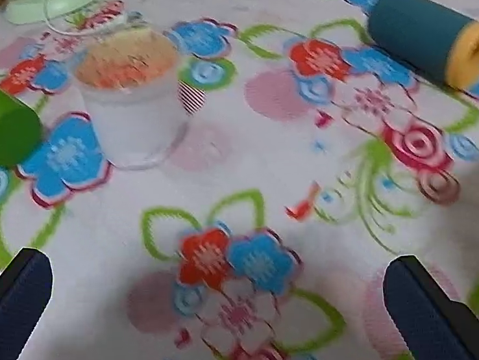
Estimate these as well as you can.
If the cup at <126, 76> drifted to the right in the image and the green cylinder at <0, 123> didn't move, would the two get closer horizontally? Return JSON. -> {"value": "no"}
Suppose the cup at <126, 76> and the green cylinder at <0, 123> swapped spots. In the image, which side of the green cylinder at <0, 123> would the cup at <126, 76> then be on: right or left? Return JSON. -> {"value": "left"}
